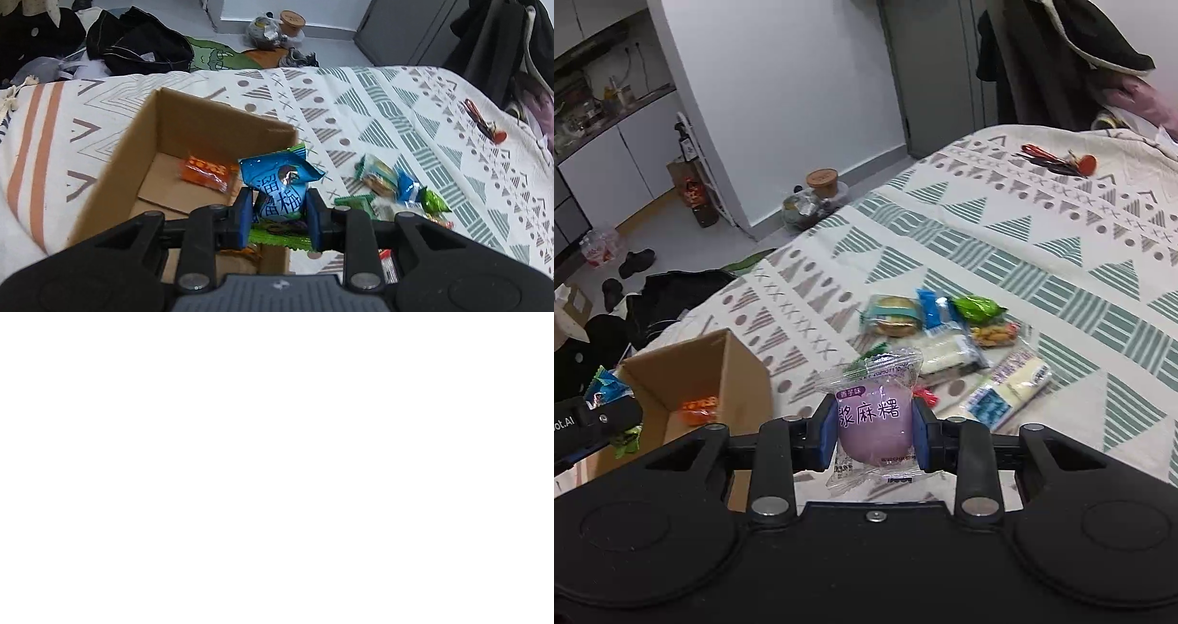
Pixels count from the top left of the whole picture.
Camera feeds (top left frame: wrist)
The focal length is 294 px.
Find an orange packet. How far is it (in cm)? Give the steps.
Location: (204, 174)
Edges: (181, 167), (230, 180)
Size in pixels = √((230 − 181)² + (180 − 167)²) = 51 px
Actual size ≈ 5.6 cm
Distance from the camera = focal length × actual size / size in pixels = 294 × 5.6 / 51 = 32.3 cm
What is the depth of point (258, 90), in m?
0.457
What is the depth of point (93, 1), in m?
1.301
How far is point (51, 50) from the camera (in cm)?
84.6
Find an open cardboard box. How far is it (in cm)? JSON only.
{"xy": [134, 146], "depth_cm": 24.8}
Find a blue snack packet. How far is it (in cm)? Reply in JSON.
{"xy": [281, 182], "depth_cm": 14.2}
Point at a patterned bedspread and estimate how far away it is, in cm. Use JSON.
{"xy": [421, 118], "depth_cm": 55.0}
